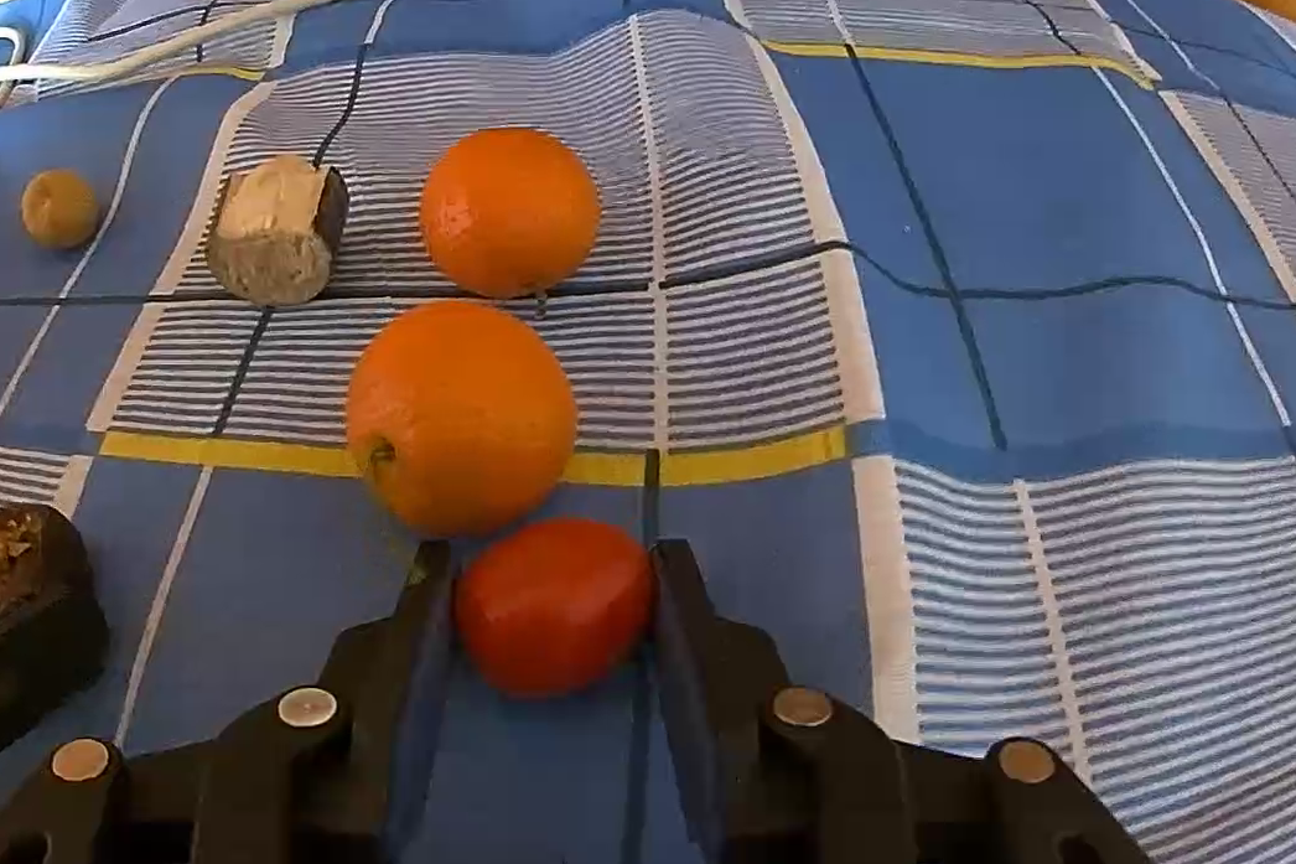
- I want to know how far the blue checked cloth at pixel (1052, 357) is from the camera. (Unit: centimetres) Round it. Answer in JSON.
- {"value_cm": 14}
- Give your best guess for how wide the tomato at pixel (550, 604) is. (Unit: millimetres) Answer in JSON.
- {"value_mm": 31}
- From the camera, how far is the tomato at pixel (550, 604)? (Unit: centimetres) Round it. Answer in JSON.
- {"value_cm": 11}
